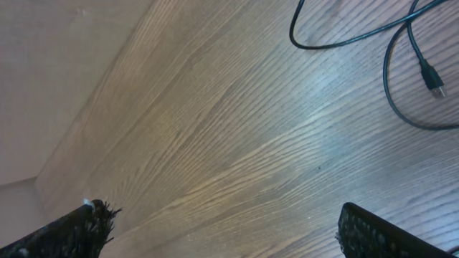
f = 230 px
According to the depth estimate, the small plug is 28 cm from the camera.
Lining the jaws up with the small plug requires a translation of 25 cm right and 1 cm up.
